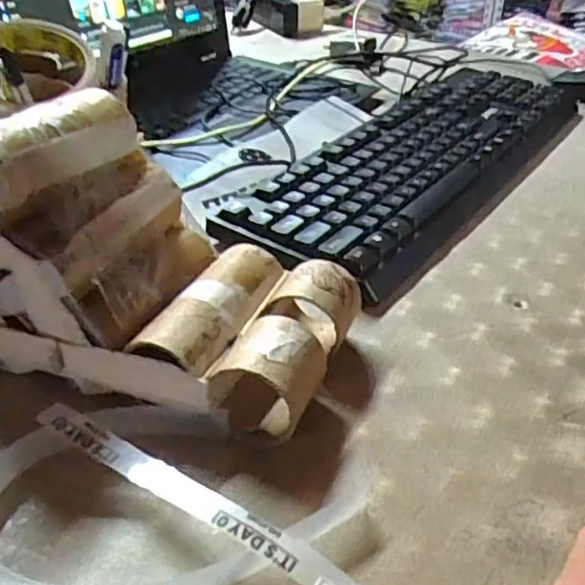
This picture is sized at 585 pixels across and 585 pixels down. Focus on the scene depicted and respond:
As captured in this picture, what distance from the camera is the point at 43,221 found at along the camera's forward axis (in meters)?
0.276

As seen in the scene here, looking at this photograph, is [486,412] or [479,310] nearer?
[486,412]

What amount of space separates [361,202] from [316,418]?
197 millimetres

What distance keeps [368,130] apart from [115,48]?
0.231 metres

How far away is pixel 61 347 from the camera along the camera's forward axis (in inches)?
11.75

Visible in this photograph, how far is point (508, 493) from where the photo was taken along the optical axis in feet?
0.871

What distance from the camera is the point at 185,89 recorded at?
737 millimetres

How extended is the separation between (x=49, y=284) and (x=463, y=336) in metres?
0.223

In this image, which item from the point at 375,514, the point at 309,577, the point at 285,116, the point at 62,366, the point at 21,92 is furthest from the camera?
the point at 285,116

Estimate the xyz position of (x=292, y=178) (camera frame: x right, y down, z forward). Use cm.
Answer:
(0.0, -8.6, 47.4)

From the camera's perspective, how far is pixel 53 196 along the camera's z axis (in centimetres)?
28.1

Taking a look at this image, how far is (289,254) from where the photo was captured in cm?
40.6

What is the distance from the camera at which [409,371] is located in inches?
13.18

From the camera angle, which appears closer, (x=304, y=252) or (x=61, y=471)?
(x=61, y=471)

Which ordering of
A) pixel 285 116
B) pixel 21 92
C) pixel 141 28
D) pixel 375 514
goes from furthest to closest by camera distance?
pixel 141 28 → pixel 285 116 → pixel 21 92 → pixel 375 514

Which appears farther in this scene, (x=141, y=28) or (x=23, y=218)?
(x=141, y=28)

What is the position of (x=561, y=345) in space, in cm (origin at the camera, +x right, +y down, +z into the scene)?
(15.3, 3.0, 35.2)

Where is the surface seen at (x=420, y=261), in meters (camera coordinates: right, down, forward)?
(0.086, -0.021, 0.420)

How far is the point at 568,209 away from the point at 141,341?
1.232ft

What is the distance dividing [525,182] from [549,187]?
23 mm

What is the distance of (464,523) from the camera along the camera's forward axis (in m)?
0.254

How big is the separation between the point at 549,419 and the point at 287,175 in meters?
0.264

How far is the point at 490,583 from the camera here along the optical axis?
0.230 metres
